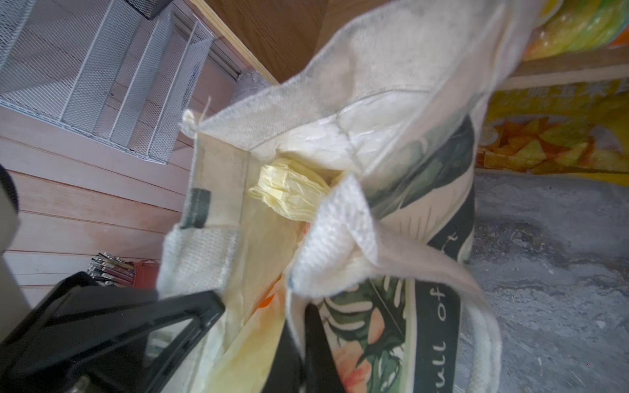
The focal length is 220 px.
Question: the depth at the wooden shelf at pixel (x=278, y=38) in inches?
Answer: 8.2 inches

